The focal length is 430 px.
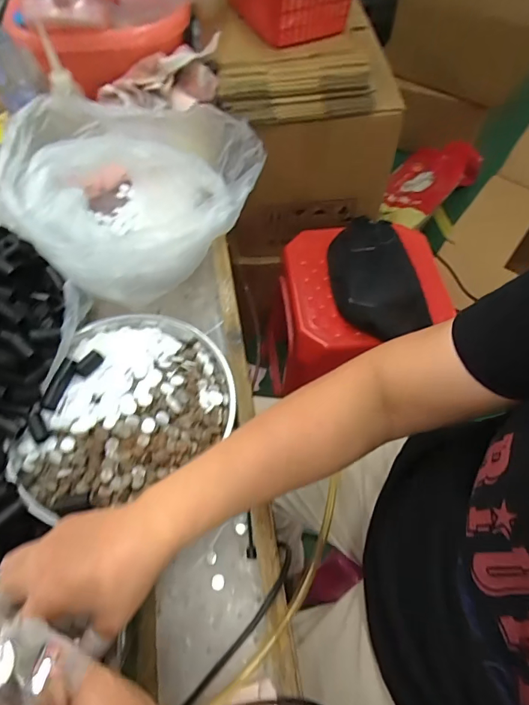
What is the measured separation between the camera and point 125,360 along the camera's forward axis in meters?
0.459

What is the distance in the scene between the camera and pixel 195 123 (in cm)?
52.3

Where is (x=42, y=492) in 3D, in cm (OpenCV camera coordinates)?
(-21.3, 13.4, 40.9)

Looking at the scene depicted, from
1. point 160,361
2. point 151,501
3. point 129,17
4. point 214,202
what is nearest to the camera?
point 151,501

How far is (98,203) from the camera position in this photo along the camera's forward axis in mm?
622

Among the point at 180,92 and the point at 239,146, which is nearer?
the point at 239,146

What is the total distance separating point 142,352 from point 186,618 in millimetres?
262

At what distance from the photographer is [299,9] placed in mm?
685

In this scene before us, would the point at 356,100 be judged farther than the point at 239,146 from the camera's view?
Yes

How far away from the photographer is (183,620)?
0.374 m

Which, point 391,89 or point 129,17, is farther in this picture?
point 391,89

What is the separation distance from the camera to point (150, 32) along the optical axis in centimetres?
64.9

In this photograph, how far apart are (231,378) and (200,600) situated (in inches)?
8.39

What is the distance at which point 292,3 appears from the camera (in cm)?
67.5

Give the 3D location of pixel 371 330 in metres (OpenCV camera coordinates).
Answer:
(0.176, -0.036, 0.697)

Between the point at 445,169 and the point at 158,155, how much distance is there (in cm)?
123.2

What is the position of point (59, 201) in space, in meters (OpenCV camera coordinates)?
(-0.223, -0.164, 0.470)

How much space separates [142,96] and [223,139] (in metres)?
0.236

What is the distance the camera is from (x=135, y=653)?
35.1 centimetres

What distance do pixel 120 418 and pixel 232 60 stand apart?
1.996 feet

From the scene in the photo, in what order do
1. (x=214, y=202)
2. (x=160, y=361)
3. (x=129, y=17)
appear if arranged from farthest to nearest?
(x=129, y=17)
(x=214, y=202)
(x=160, y=361)

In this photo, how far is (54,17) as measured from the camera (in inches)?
23.17

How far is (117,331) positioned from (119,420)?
0.124 meters
